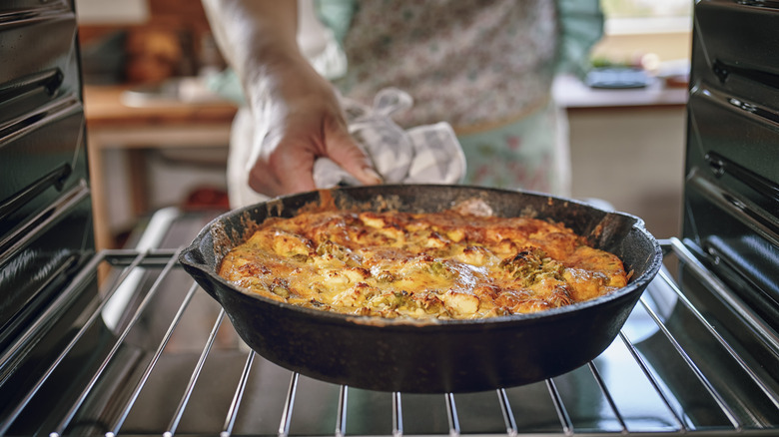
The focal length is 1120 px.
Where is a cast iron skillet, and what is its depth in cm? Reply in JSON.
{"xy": [427, 340], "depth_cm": 59.9}
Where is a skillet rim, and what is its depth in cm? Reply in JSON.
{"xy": [426, 323], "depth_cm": 58.8}
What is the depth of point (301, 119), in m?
0.87
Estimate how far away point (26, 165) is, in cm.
74.5
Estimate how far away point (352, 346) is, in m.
0.61
